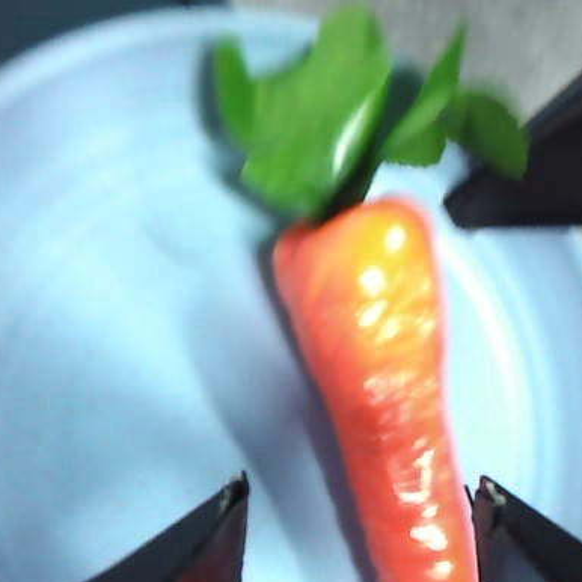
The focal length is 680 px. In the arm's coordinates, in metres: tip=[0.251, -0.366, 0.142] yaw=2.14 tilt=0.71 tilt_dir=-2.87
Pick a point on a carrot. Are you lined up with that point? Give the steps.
Carrot: pixel (356, 278)
Spot straight below the gripper: (302, 531)
Offset right in the image ≈ 0.006 m
Offset up in the image ≈ 0.064 m
Image right, in the arm's axes = (cos(yaw), sin(yaw)) = (cos(2.14), sin(2.14)) = (-0.539, 0.842)
Image up, in the arm's axes = (-sin(yaw), cos(yaw)) = (-0.842, -0.539)
Move = offset right * image right + offset up * image up = 0.006 * (-0.539, 0.842) + 0.064 * (-0.842, -0.539) = (-0.057, -0.029) m
New position = tip + move = (0.251, -0.366) + (-0.057, -0.029) = (0.194, -0.395) m
Length of the move = sqrt((-0.057)^2 + (-0.029)^2) = 0.064 m
Lined up (within 0.02 m)? 0.064 >= 0.02, so no
